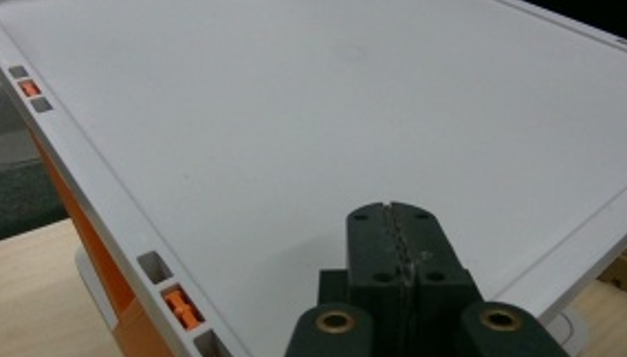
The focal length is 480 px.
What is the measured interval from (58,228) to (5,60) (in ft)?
0.682

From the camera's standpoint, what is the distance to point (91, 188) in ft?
0.399

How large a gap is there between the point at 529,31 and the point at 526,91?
2.39 inches

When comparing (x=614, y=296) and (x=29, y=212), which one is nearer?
(x=614, y=296)

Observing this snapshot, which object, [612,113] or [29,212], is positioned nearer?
[612,113]

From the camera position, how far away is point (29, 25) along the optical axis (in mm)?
209

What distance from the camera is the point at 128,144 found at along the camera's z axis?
14.1 cm

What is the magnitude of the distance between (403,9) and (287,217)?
0.555ft

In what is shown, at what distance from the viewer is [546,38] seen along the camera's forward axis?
221 millimetres

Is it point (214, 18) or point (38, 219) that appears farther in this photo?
point (38, 219)

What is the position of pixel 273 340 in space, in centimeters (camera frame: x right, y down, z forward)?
(-0.7, 2.8, 8.2)

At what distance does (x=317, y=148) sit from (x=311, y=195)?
0.091 feet

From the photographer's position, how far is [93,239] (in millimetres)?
177

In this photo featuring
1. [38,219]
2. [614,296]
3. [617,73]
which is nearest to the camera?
[617,73]

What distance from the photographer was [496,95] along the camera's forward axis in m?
0.178

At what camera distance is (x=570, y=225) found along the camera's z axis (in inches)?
4.64

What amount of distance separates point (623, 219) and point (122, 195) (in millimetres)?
125

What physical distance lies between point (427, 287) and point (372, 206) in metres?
0.030

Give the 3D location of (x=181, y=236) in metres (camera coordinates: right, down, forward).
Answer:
(-0.027, 0.012, 0.100)

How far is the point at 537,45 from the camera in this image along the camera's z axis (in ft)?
0.706

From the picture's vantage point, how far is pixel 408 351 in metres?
0.076

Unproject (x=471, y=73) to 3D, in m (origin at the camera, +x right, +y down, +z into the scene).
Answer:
(0.064, -0.042, 0.191)

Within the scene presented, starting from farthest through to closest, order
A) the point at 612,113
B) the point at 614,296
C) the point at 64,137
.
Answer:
the point at 614,296, the point at 612,113, the point at 64,137
